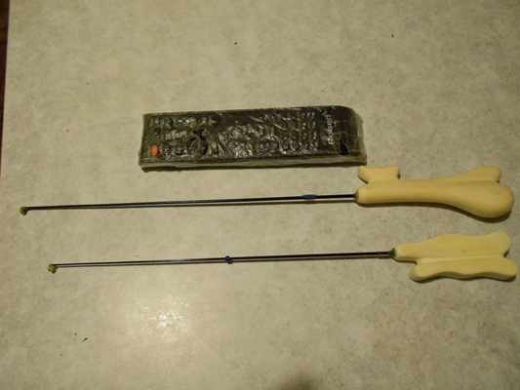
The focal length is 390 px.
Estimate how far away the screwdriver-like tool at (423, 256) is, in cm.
32.4
